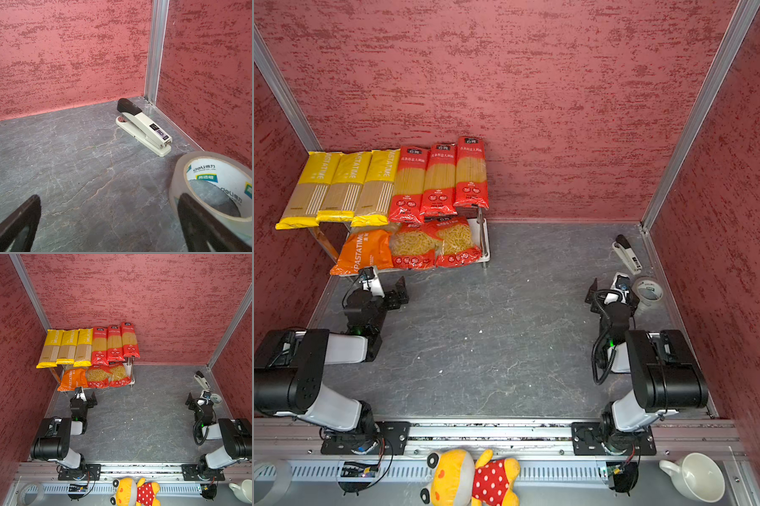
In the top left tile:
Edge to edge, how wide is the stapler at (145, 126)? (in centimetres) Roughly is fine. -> ~5 cm
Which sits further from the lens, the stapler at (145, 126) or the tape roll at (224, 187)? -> the stapler
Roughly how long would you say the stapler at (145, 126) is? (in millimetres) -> ~148 mm
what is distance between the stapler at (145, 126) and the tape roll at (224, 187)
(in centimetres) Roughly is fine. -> ~15 cm
